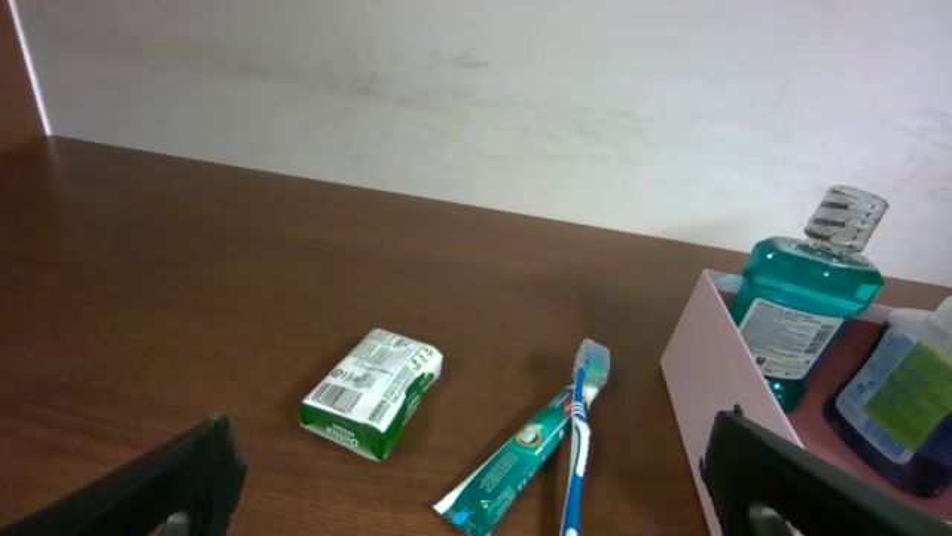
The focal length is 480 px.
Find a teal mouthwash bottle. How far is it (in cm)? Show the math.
Position in the image: (811, 288)
Edge pixels: (754, 246), (850, 317)
Size in the image = sqrt((850 - 754)^2 + (317 - 246)^2) = 119 px
True size ≈ 7.5 cm
Depth = focal length * true size / size in the image = 480 * 7.5 / 119 = 30.3 cm
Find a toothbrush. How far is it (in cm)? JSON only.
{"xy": [592, 362], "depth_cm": 34.3}
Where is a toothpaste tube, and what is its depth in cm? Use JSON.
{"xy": [473, 505], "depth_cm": 25.7}
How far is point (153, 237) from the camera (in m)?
0.446
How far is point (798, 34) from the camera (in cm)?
51.0
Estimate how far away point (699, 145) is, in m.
0.574
